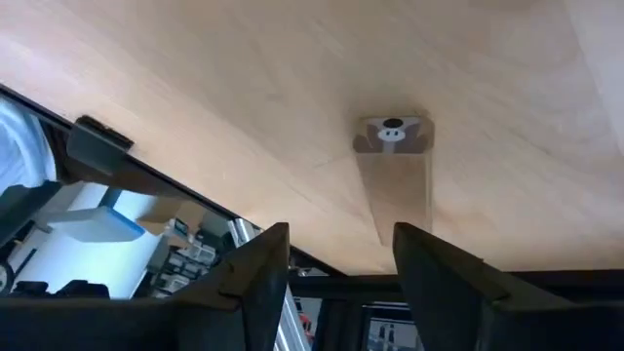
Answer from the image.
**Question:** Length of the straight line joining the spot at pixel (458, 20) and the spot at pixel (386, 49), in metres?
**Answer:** 0.018 metres.

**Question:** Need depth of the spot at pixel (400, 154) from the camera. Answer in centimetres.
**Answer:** 10.3 centimetres.

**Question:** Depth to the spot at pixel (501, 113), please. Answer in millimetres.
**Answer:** 90 millimetres.

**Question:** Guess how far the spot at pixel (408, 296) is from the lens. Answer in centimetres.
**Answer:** 9.2 centimetres.

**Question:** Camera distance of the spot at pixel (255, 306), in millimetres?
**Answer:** 65 millimetres.

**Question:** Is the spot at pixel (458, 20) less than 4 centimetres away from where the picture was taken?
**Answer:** No.

